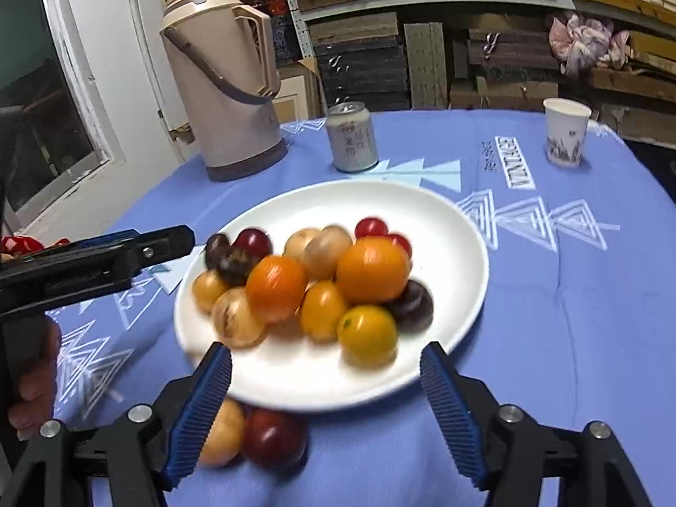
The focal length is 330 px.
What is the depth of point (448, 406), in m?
0.088
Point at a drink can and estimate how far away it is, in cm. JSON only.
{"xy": [353, 138], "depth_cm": 42.5}
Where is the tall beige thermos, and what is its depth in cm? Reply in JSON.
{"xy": [227, 87], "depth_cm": 43.6}
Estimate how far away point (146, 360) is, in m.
0.267
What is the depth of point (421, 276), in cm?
26.6
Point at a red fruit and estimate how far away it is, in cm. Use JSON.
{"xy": [274, 437], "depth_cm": 16.3}
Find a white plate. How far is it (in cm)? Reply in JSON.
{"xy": [449, 244], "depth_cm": 27.1}
